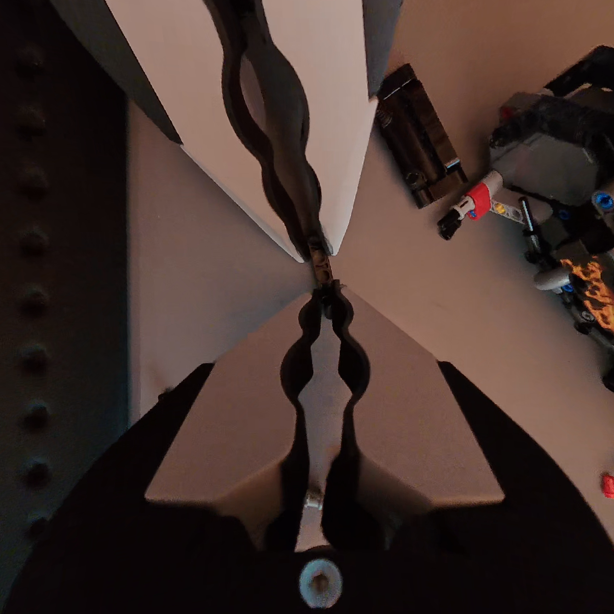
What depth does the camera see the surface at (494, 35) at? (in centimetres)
approximately 17.2 centimetres
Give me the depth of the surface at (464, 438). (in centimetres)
approximately 7.2 centimetres
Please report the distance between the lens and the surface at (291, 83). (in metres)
approximately 0.169 metres
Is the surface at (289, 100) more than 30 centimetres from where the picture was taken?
no
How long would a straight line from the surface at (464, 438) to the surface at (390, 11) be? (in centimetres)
approximately 10.5 centimetres
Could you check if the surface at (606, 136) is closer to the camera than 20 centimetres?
yes
